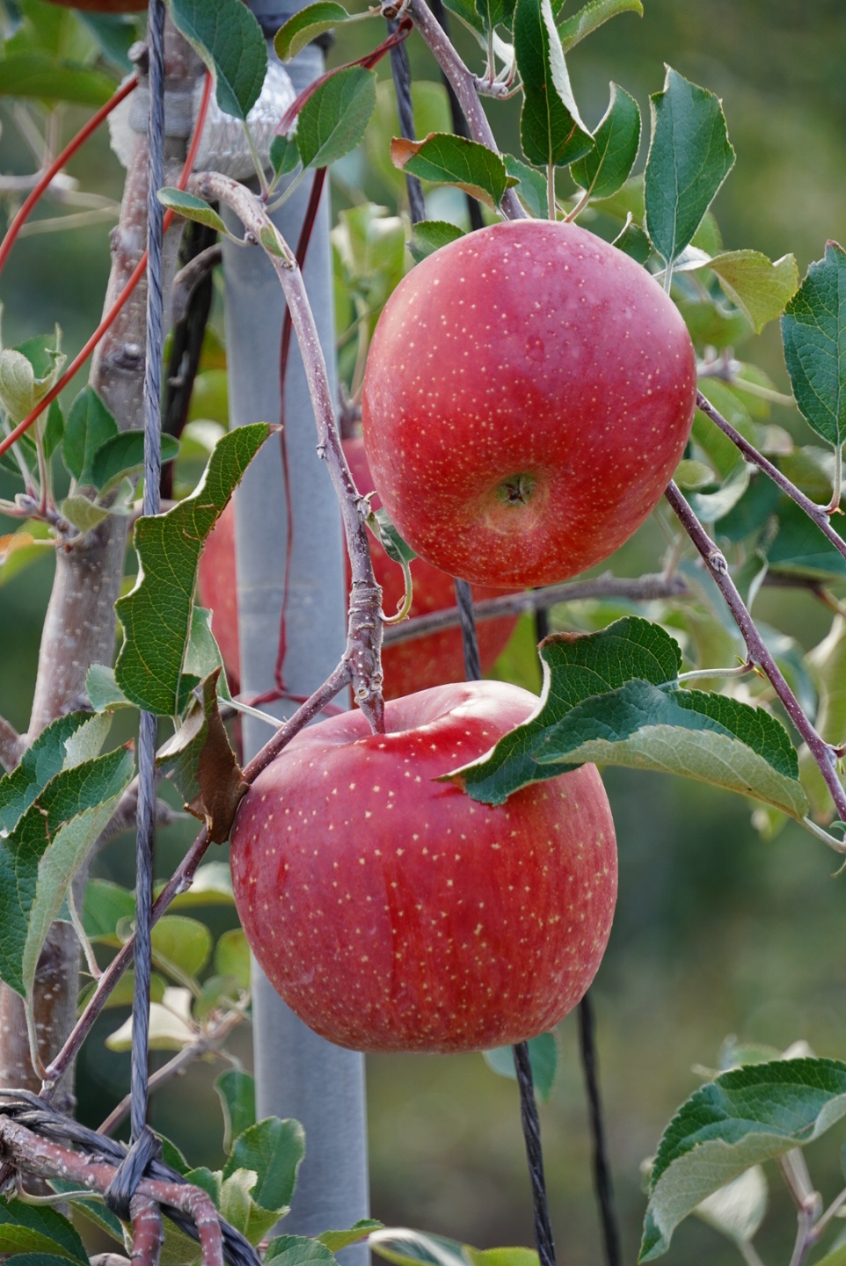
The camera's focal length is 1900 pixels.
Input: What is the distance between the camera and the thin twig at column 541, row 603? Measure in inches.
Output: 23.3
Input: Distance from camera: which is greater, the red apple at column 425, row 879 or the metal support pole at column 313, row 656?
Output: metal support pole
Input: Camera distance of the apple leaf at column 638, row 723? Measure in inches.
Output: 15.3
Input: From the camera, how far is the surface at column 465, row 1013? Measure in inches.
Output: 16.3
Input: Find the distance between the surface at column 506, row 257 and the camera. Measure in inches.
Output: 15.8
Input: How far does the surface at column 676, row 380 lie from the point of view of this shot? Measure in inches.
Output: 15.8
